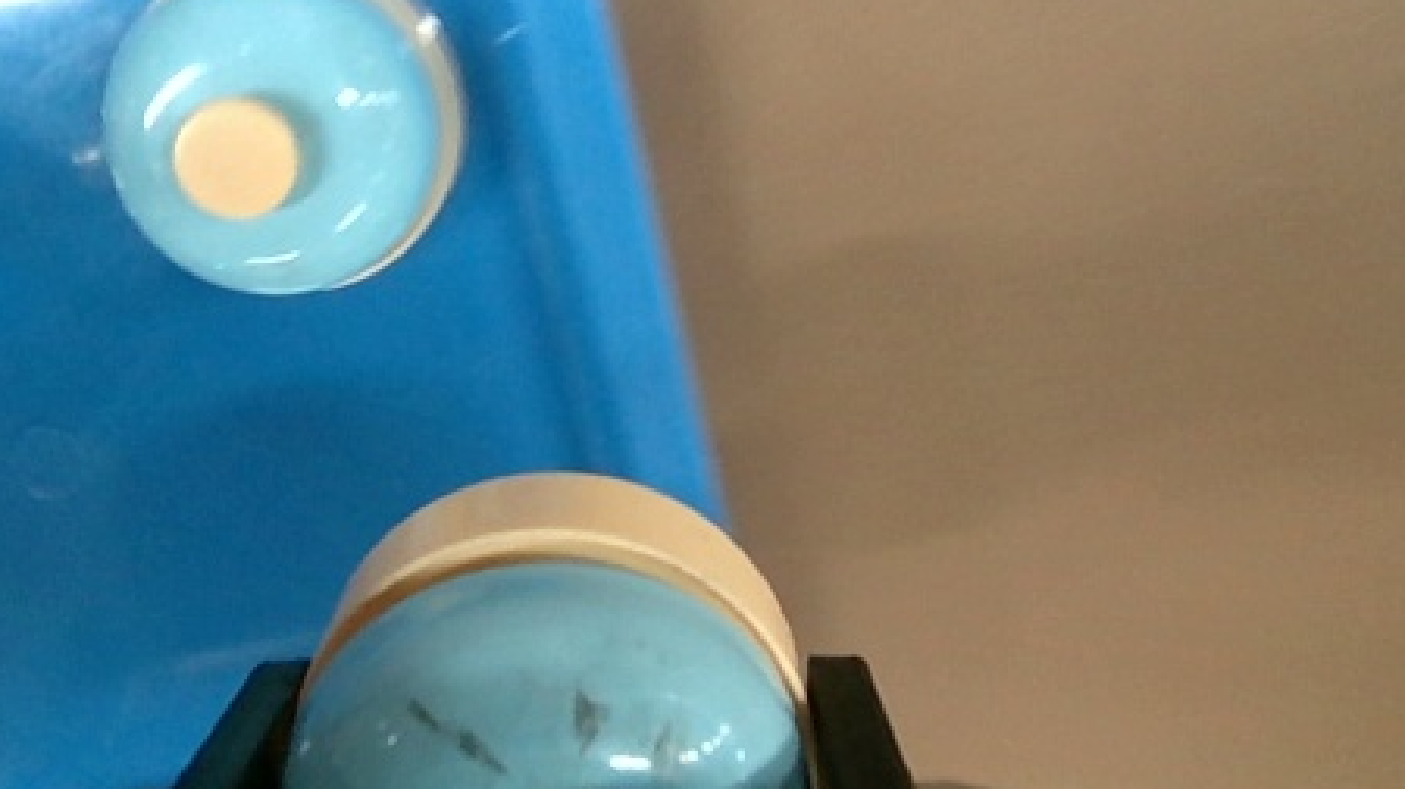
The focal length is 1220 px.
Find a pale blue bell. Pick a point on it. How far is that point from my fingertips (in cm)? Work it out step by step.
Where the fingertips would meet: at (559, 708), depth ≈ 16.4 cm
Pale blue bell: at (558, 721), depth ≈ 11.8 cm
Forward = object depth − fingertip depth = 11.8 − 16.4 = -4.6 cm
Right of the fingertips ≈ 0.3 cm
Down from the fingertips ≈ -1.5 cm
Straight-line distance = √(forward² + right² + down²) = √((-4.6)² + 0.3² + (-1.5)²) = 4.8 cm
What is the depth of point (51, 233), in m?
0.238
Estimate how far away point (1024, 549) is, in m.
0.263
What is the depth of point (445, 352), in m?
0.247
